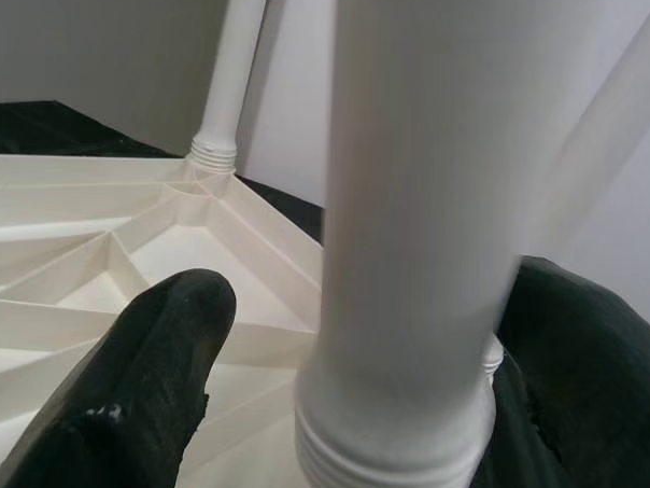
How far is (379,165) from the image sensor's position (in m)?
0.063

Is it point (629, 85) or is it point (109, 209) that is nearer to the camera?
point (629, 85)

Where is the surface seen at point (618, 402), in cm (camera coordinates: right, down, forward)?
(4.2, 2.3, 6.2)

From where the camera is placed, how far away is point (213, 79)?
0.431 meters

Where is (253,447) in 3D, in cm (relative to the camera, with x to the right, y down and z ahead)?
(-3.7, 10.6, 22.6)

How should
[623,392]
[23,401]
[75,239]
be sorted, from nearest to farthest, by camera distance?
[623,392] < [23,401] < [75,239]

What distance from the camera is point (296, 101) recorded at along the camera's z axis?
0.492m

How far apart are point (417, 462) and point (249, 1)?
441mm

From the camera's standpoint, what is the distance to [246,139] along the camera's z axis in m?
0.525

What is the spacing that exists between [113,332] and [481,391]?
0.221 ft

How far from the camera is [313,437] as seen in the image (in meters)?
0.083

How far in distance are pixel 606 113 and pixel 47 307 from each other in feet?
1.038

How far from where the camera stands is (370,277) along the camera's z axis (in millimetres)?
71

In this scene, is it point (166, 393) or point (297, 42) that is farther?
point (297, 42)

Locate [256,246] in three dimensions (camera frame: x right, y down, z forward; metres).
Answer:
(-0.061, 0.002, 0.384)

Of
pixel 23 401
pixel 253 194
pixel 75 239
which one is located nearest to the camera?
pixel 23 401

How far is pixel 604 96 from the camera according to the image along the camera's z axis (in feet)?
0.741

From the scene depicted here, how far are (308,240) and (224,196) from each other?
0.380 ft

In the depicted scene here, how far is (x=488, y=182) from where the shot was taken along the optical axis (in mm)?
63

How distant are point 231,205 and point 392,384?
15.96 inches

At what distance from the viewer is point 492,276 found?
0.072 m

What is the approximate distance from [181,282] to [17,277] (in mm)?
263

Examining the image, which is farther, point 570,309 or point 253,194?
point 253,194
